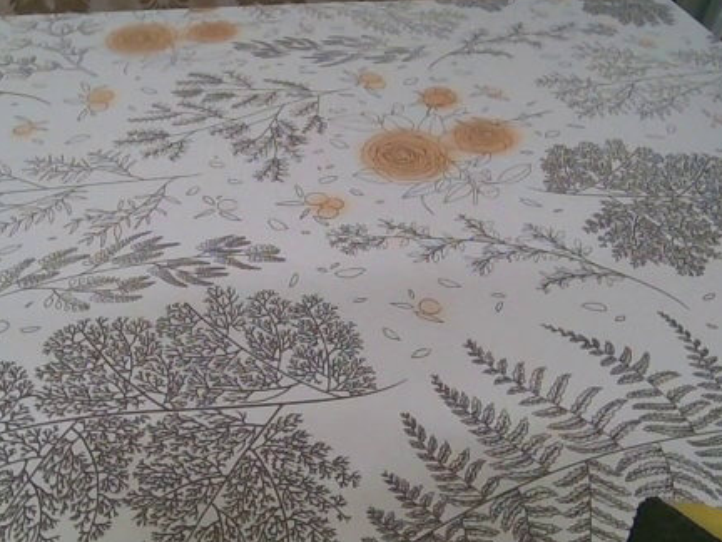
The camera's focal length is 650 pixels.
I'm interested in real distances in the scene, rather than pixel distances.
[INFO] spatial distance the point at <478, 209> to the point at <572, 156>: 6.5 cm
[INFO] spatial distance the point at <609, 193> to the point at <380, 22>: 18.6 cm
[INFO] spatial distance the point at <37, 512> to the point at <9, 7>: 35.1 cm
